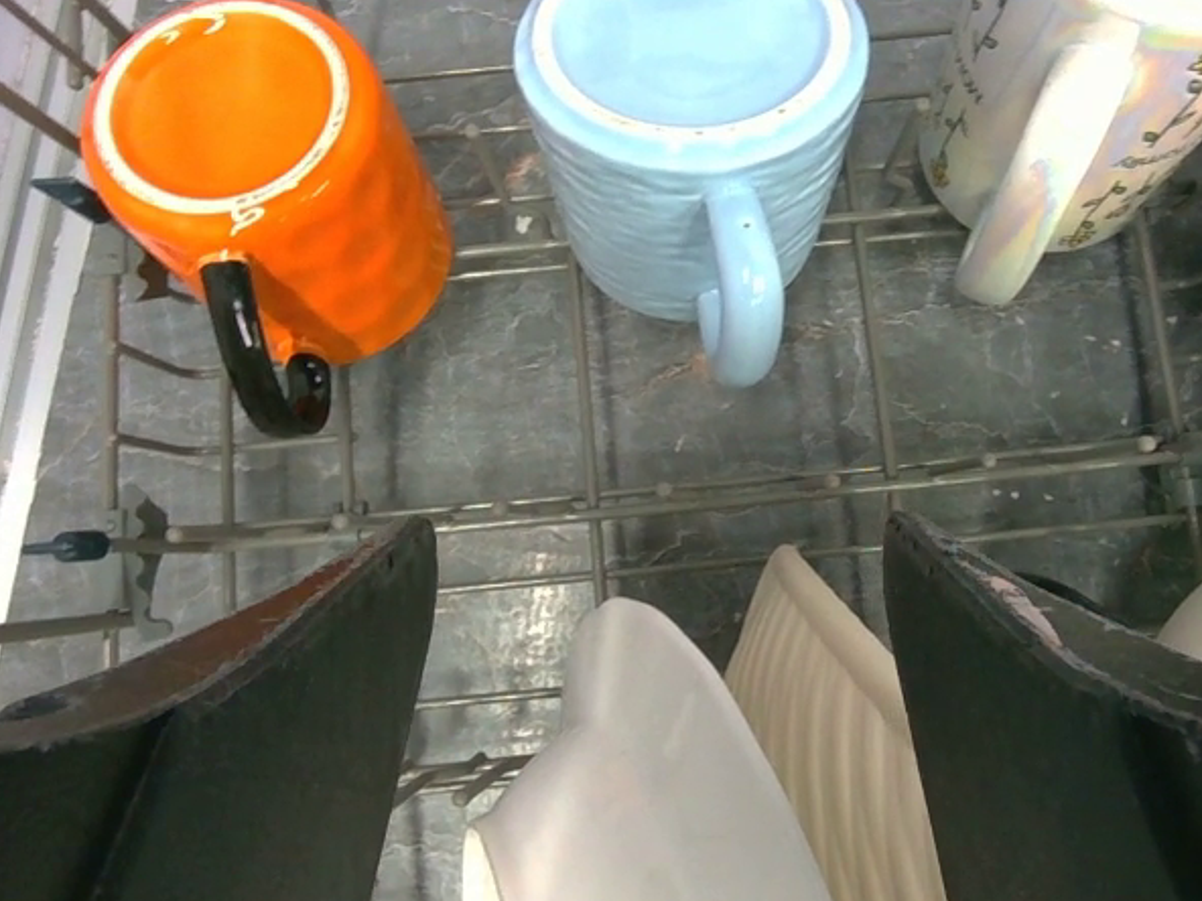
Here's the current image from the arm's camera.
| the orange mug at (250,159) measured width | 3 inches. |
